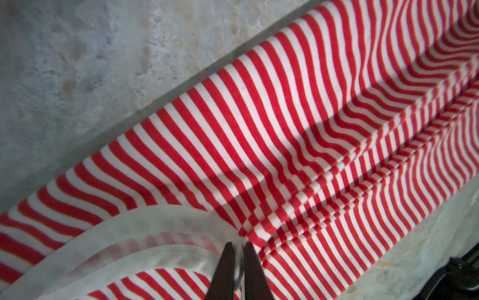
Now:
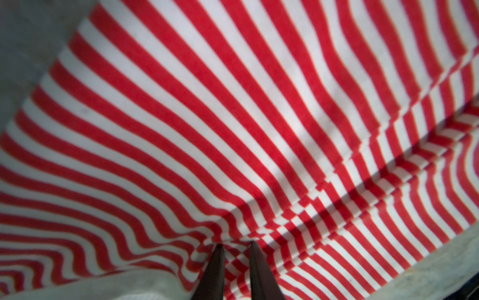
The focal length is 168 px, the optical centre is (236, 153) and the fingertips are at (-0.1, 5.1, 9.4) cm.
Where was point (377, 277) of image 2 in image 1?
[369, 256]
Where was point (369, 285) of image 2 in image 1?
[364, 263]
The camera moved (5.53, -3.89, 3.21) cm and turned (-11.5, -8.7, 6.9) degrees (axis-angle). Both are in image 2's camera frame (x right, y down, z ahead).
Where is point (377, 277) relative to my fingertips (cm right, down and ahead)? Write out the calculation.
In image 1: (369, 256)
Lens distortion: small
With the camera's turn undone = (369, 256) rotated by (11.5, 8.7, -6.9) degrees = (411, 207)
Shift in y = 207 - 277 = -70 px
Pixels from centre = 207 - 153 = 54 px
Depth = (focal length × move down - pixels from centre × move ahead) / shift = (168 × (-3.89) - 54 × 3.21) / (-70) = (-653.52 - 173.34) / (-70) = -826.86 / (-70) = 11.8 cm
Right of the camera ≈ 10.0 cm
Down from the camera ≈ 8.1 cm
Offset = (right, down, depth) - fingertips = (10.0, 8.1, 11.8) - (-0.1, 5.1, 9.4) = (10.1, 3.0, 2.4) cm
Between the fingers? no
